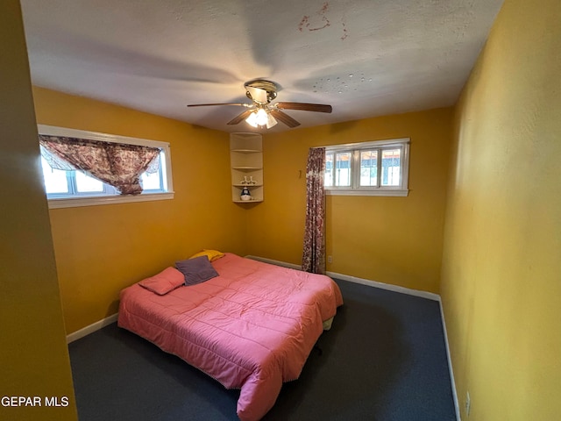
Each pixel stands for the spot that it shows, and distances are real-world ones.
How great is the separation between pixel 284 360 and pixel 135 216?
2.40 m

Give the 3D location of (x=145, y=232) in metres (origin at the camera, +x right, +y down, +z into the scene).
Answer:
(-1.73, 0.29, 2.97)

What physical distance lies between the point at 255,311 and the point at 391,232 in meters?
2.21

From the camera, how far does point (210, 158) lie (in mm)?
3795

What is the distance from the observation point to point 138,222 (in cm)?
291

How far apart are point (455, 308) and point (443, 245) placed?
1222 millimetres

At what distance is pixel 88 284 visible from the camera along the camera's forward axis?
2.49 metres

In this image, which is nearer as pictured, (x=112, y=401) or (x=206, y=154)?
(x=112, y=401)

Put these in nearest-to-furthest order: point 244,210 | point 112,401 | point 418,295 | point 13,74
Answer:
point 13,74, point 112,401, point 418,295, point 244,210

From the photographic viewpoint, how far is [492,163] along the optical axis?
1.20 metres

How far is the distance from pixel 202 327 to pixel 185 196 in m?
2.08

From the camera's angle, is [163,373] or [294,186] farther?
[294,186]

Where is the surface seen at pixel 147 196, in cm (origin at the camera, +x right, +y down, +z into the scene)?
(-170, -17, 298)

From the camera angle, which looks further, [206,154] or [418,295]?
[206,154]

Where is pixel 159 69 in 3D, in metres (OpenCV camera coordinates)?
(-0.94, -1.10, 1.82)

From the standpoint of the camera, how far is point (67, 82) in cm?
203

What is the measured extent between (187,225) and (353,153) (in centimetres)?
272

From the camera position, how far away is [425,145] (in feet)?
9.66

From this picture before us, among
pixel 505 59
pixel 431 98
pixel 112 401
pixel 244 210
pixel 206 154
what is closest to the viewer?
pixel 505 59

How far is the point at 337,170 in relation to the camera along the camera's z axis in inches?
143

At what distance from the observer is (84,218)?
244 cm

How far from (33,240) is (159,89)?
2033 millimetres

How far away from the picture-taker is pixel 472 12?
122 cm
